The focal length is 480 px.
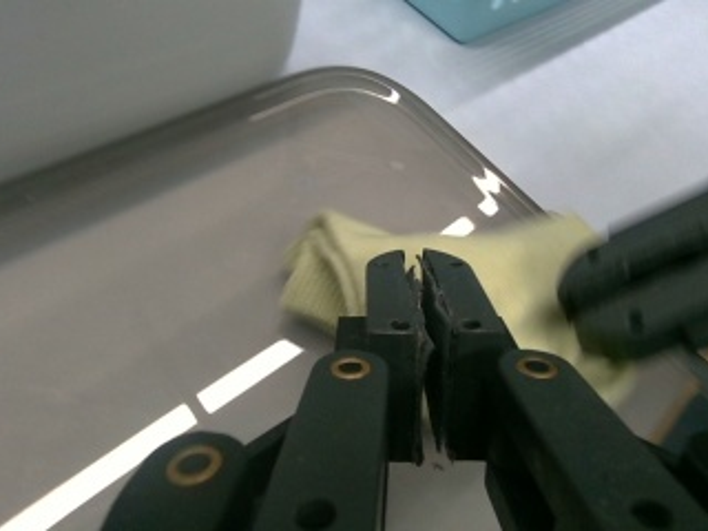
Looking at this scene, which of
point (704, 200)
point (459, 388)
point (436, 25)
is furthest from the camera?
point (436, 25)

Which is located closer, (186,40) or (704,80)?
(186,40)

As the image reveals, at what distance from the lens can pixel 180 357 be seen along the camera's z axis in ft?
0.41

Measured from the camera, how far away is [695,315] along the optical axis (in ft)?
0.30

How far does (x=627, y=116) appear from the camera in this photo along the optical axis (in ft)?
0.72

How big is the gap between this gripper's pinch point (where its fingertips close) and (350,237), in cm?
2.2

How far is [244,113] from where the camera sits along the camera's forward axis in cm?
17.0

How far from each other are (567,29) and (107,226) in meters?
0.24

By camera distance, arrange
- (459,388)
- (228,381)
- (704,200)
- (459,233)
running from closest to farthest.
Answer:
(459,388)
(704,200)
(228,381)
(459,233)

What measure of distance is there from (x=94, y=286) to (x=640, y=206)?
197 millimetres

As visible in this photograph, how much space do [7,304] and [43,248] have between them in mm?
17

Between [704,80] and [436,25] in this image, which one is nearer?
[436,25]

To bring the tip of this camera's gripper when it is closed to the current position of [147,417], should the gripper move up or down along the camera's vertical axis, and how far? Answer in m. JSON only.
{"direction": "down", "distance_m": 0.029}

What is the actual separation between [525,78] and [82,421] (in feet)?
0.71

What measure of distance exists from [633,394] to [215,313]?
0.13 meters

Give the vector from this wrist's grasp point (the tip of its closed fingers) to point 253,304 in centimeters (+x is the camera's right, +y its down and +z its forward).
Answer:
(-4.0, 0.3, 2.3)

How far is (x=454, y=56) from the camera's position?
0.22 meters

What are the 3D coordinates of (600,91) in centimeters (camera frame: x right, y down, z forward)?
(11.8, -8.3, 22.5)

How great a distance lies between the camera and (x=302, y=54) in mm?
197

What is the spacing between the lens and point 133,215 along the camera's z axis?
0.469ft

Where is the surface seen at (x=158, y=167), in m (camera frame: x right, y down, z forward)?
(-0.062, -0.031, 0.153)

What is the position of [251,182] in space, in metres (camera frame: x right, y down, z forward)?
(-0.033, -0.027, 0.157)

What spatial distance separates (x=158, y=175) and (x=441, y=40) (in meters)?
0.14

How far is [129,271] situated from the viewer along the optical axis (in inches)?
5.28

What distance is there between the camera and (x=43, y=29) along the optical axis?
10.9cm

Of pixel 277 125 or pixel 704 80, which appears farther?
pixel 704 80

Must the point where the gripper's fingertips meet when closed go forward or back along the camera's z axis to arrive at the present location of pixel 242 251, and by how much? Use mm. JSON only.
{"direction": "forward", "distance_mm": 31}
